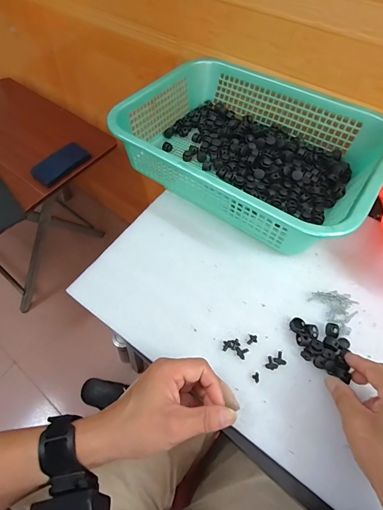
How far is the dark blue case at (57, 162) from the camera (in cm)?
88.5
